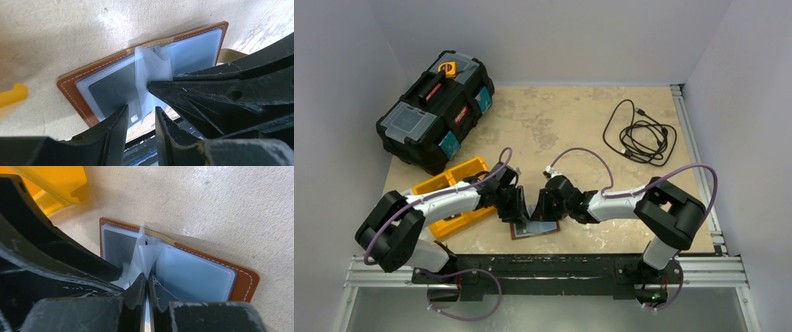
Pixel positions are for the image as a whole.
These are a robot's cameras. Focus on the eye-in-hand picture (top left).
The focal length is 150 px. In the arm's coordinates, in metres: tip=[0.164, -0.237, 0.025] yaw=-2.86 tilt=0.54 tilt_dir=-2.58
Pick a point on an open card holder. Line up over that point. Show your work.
Open card holder: pixel (71, 91)
Going straight down, the gripper lands at: (136, 101)
Offset right in the picture ≈ -0.052 m
Offset up in the picture ≈ 0.035 m
Picture right, in the arm's axes = (cos(yaw), sin(yaw)) = (cos(-2.86), sin(-2.86)) = (-0.961, -0.278)
Picture up, in the arm's axes = (-sin(yaw), cos(yaw)) = (0.278, -0.961)
Move = offset right * picture right + offset up * picture up = -0.052 * (-0.961, -0.278) + 0.035 * (0.278, -0.961) = (0.060, -0.019) m
Target = tip + move = (0.164, -0.237) + (0.060, -0.019) = (0.224, -0.256) m
Distance to move = sqrt(0.060^2 + (-0.019)^2) = 0.063 m
Lined up before the move (within 0.02 m)? 0.063 >= 0.02, so no
